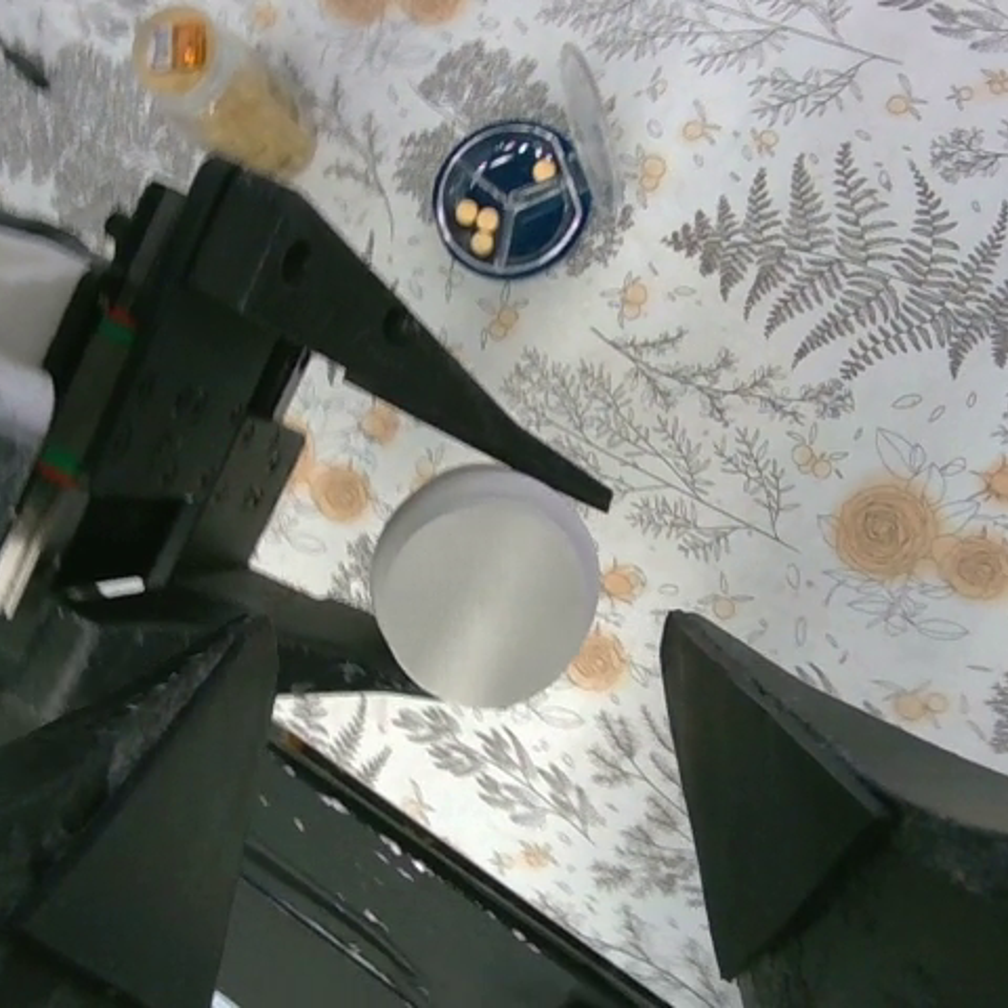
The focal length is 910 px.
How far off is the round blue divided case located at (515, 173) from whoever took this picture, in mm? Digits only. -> 423
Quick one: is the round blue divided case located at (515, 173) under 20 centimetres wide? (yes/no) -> yes
